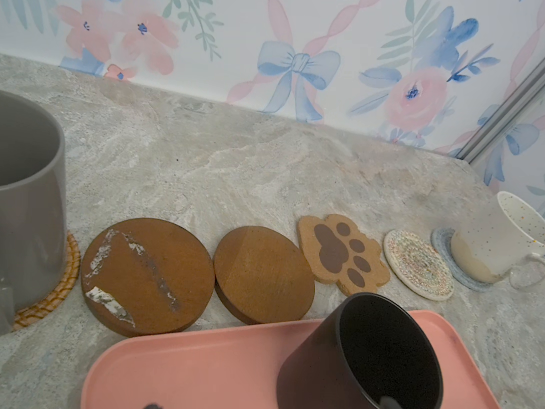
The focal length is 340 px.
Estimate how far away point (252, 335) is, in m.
0.291
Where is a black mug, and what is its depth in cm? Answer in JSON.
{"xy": [364, 359], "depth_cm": 27.8}
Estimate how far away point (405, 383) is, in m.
0.245
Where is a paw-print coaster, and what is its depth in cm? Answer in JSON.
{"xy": [340, 252], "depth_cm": 40.3}
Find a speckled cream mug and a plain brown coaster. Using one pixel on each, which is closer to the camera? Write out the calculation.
Speckled cream mug: at (507, 239), depth ≈ 42.3 cm
Plain brown coaster: at (147, 262), depth ≈ 29.2 cm
Comparison: 29.2 < 42.3
Closer: plain brown coaster
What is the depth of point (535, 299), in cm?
52.2
